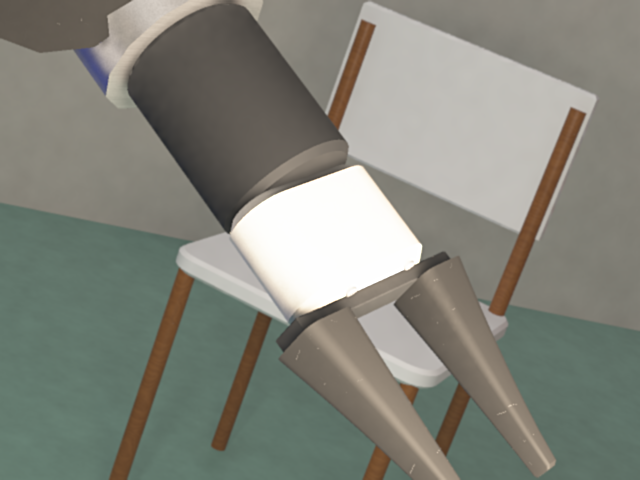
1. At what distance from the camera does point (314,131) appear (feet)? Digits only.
1.8
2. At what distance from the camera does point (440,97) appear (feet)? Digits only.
7.7
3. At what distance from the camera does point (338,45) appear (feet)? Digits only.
11.6
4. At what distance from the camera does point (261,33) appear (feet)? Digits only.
1.8
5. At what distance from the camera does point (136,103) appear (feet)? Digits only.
1.8
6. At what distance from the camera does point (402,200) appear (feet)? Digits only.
12.3
